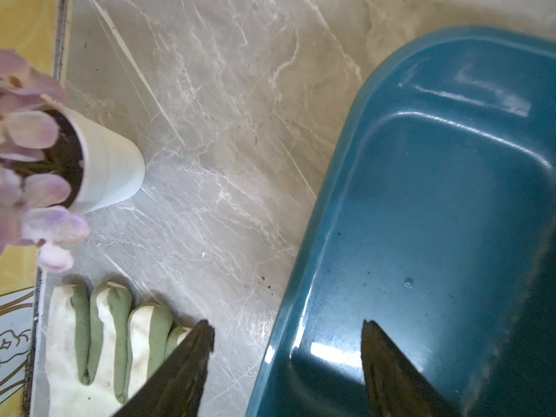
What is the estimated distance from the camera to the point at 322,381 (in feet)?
0.60

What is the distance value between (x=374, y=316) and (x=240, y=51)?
0.21 m

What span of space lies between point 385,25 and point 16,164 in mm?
223

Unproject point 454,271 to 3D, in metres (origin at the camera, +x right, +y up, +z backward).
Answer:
(0.124, -0.041, -0.161)

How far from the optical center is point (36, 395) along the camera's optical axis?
0.741 ft

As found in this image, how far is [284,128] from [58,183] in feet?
0.44

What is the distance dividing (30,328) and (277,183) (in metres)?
0.34

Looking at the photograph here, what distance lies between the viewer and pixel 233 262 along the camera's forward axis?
189mm

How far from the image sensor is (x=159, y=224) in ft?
0.64

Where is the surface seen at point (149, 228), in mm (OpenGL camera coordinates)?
(-106, -16, -197)

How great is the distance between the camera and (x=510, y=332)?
0.16 meters

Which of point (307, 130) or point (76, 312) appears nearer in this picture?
point (307, 130)

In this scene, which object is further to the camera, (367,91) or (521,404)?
(521,404)

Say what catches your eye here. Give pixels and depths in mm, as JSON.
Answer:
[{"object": "work glove", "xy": [98, 342], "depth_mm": 206}, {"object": "purple flower pot", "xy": [106, 162], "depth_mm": 147}]

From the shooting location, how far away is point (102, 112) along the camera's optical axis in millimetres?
194

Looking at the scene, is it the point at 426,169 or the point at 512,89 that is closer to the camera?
the point at 512,89

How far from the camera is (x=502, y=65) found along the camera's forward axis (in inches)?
4.02

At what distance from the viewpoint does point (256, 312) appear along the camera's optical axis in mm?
190
